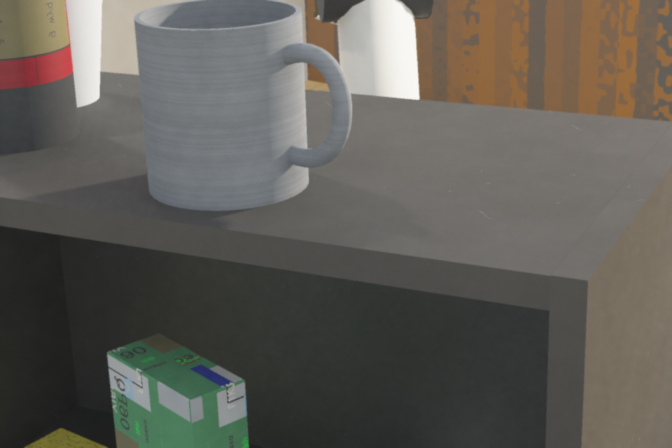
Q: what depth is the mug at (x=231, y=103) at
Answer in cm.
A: 64.0
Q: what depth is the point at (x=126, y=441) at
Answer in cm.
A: 79.6
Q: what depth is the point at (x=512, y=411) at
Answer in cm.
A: 90.1
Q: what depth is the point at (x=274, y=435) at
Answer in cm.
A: 100.3
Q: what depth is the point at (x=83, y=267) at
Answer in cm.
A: 103.2
